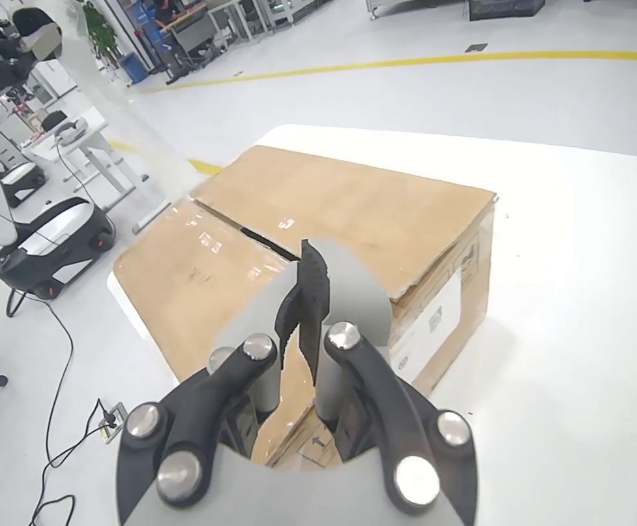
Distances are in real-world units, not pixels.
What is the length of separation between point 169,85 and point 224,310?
5.465 meters

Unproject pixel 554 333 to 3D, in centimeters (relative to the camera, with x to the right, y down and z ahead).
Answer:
(22.7, 6.9, 29.9)

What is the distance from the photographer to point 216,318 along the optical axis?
23.7 cm

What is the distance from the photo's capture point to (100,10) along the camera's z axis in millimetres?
4656

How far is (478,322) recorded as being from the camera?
0.317 m

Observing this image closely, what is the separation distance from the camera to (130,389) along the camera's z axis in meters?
1.219

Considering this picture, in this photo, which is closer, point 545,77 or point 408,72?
point 545,77

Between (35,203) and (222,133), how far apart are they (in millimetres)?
2272

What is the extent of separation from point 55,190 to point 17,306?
5.995ft

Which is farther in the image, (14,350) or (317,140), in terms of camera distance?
(14,350)

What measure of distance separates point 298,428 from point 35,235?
7.468 ft

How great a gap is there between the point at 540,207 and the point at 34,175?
4.571 metres

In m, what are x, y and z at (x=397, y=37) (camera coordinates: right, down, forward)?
(0.658, -1.892, 2.591)

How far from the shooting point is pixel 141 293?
0.292 metres

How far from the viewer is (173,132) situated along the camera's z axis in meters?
3.057

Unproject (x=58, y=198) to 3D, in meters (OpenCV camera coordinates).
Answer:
(-2.588, -0.636, 2.930)

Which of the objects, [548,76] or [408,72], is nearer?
[548,76]

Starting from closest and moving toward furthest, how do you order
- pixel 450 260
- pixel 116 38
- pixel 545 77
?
pixel 450 260 → pixel 545 77 → pixel 116 38

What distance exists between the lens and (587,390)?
0.858 ft

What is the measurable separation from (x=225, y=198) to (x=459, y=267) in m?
0.246

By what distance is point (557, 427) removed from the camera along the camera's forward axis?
0.254 metres

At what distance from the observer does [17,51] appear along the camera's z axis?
0.283m

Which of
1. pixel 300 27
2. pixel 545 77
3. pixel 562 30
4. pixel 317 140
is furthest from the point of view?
pixel 300 27
